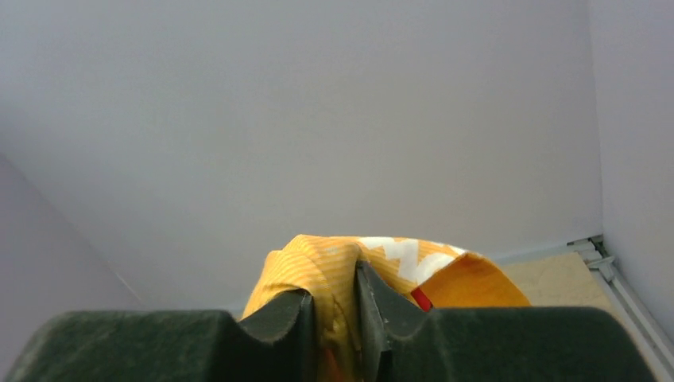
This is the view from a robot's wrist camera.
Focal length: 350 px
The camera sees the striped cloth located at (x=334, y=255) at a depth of 12.0 centimeters.
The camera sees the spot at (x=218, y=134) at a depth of 67.6 centimeters.
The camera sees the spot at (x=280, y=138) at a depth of 66.2 centimeters.
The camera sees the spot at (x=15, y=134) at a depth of 74.3 centimeters.
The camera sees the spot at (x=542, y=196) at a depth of 65.7 centimeters.
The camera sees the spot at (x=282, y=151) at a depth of 67.9 centimeters.
